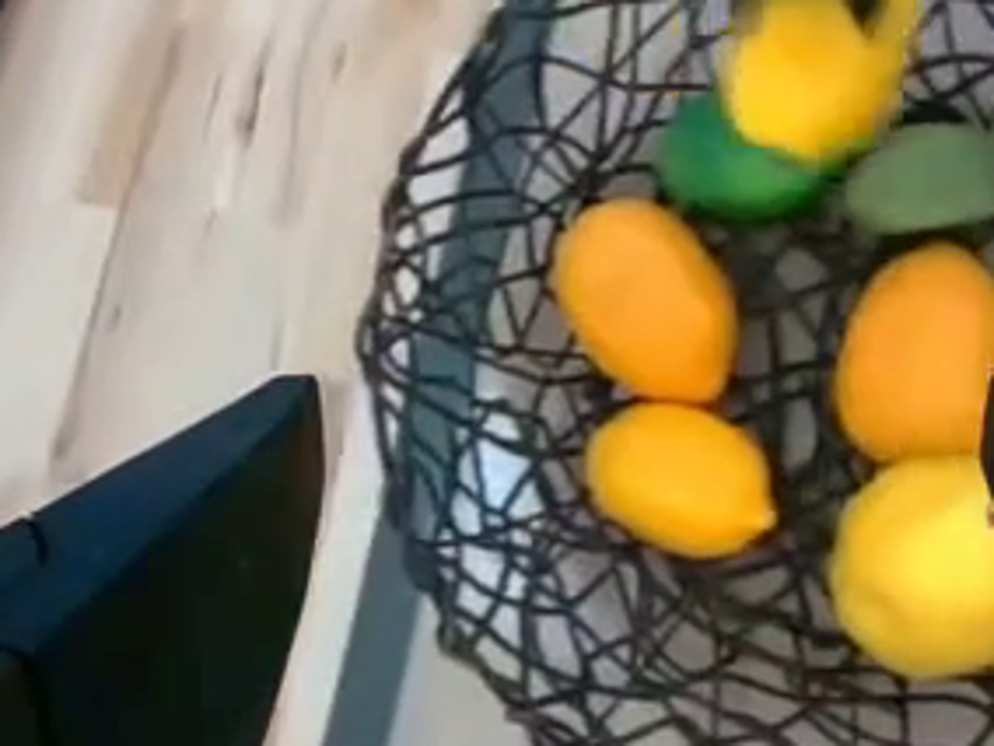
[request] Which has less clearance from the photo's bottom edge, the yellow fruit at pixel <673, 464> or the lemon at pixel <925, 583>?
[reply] the lemon
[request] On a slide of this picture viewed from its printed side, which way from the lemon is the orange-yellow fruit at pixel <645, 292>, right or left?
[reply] left
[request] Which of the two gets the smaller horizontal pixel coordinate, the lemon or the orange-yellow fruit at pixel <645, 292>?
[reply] the orange-yellow fruit
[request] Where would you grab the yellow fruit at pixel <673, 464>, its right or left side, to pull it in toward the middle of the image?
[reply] left
